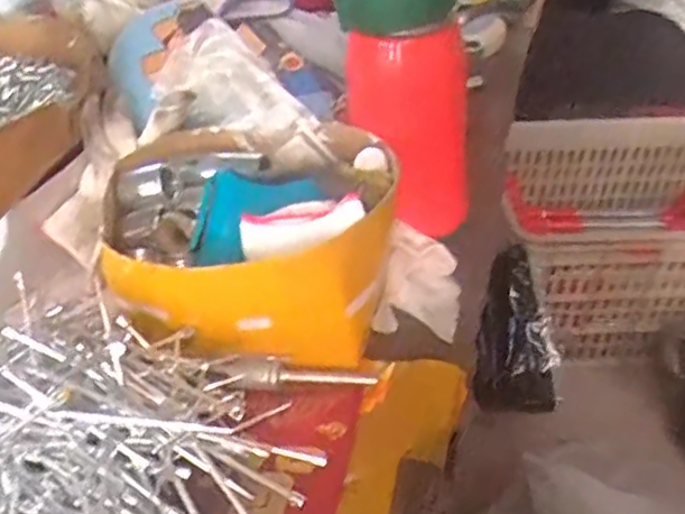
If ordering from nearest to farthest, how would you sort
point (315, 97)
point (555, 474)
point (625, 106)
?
point (315, 97)
point (555, 474)
point (625, 106)

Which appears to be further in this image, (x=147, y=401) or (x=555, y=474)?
(x=555, y=474)

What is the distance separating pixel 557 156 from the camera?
1.28 m

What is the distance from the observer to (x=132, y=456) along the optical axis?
0.34 metres

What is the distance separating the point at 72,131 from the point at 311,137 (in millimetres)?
157

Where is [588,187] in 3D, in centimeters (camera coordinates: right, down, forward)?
(48.4, -13.6, 132.5)

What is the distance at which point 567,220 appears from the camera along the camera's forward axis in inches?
50.78

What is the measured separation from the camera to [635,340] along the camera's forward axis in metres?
1.09

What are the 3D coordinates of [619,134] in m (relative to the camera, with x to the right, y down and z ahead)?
(0.511, -0.226, 1.240)

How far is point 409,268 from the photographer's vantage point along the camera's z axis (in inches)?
17.58

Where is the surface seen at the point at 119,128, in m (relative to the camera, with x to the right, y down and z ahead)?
(-0.159, -0.092, 0.476)

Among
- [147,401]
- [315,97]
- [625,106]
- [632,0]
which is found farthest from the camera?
[625,106]

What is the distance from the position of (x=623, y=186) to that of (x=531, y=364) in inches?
21.47

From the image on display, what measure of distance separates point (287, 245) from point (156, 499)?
0.15 m

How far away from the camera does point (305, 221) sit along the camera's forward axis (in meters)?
0.38

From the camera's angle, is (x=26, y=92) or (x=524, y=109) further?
(x=524, y=109)

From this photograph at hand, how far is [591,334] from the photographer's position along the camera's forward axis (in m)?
1.11

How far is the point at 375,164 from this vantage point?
1.404ft

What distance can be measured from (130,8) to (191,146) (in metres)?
0.19

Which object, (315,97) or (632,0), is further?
(632,0)

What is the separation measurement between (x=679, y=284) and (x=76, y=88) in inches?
36.82

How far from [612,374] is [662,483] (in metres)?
0.17

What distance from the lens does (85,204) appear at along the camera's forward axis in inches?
18.40
